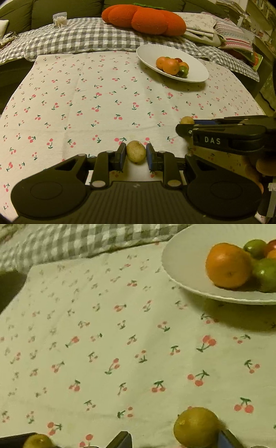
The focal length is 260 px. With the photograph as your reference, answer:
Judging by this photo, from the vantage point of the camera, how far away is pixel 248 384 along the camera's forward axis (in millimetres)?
175

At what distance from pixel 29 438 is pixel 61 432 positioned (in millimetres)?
35

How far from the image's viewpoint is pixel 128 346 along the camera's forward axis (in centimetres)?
24.9

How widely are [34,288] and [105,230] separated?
0.164 m

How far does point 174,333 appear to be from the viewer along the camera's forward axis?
239 millimetres

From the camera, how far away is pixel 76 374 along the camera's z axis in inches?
9.77

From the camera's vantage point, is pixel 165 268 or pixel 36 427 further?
pixel 165 268

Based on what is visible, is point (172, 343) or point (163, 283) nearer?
point (172, 343)

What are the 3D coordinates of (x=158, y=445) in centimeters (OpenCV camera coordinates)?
(1.2, 7.1, 16.3)

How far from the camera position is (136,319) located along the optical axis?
0.273m

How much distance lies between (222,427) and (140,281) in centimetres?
21.9

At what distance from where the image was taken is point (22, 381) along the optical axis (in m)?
0.272

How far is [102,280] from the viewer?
1.238ft

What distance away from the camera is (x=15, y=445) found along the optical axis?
0.166 meters

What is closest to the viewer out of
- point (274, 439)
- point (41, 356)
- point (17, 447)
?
point (274, 439)

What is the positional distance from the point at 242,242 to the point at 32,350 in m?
0.288

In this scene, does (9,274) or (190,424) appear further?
(9,274)

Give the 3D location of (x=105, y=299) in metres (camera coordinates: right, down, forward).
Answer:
(-0.041, -0.046, 0.330)

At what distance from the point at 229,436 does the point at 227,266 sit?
15.2 cm

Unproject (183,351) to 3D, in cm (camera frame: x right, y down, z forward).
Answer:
(3.8, 1.3, 21.9)

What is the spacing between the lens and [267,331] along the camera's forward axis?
20.0 centimetres

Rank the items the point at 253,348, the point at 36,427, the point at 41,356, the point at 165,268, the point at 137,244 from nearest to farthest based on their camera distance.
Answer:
the point at 253,348
the point at 36,427
the point at 165,268
the point at 41,356
the point at 137,244

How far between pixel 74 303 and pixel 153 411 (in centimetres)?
21.7
